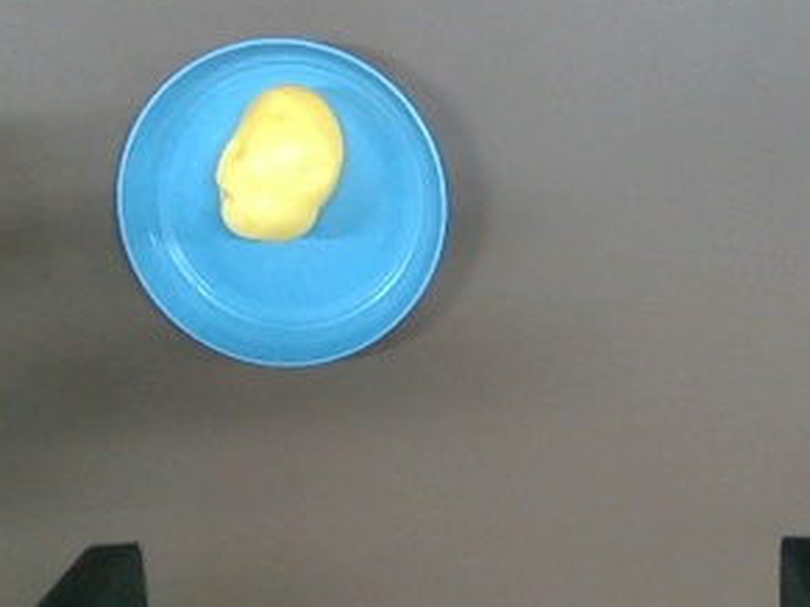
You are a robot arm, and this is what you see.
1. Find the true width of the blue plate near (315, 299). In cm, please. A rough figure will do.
Somewhere near 20 centimetres.
